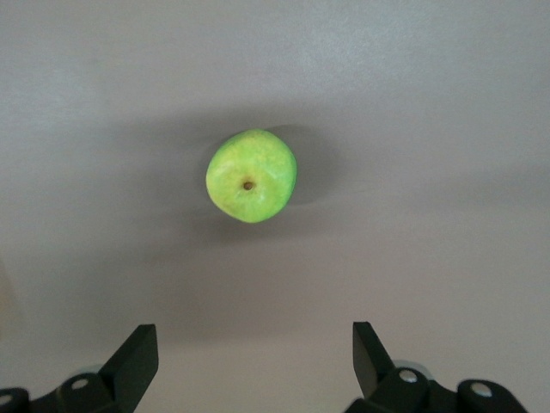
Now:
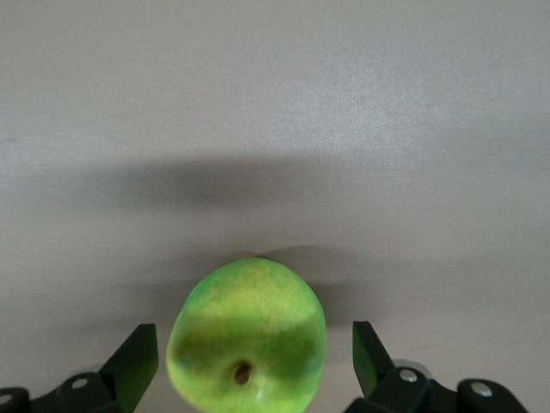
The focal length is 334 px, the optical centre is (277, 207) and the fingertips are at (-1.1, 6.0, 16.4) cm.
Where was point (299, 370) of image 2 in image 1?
[280, 185]
